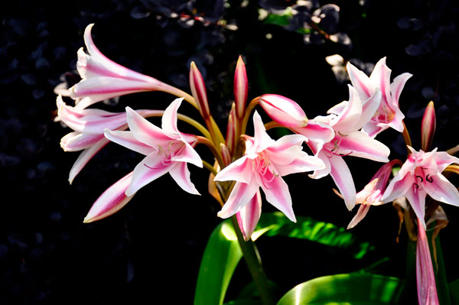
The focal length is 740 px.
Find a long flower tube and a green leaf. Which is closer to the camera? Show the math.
Long flower tube: pixel (110, 79), depth ≈ 71.2 cm
Green leaf: pixel (310, 231), depth ≈ 85.3 cm
Depths: 71.2 < 85.3
Closer: long flower tube
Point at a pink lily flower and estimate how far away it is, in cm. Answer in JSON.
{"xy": [348, 142], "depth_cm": 67.8}
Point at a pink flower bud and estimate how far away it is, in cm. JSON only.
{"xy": [240, 88], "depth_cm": 68.8}
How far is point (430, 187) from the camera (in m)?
0.687
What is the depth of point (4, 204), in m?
0.837
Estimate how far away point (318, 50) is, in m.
0.883
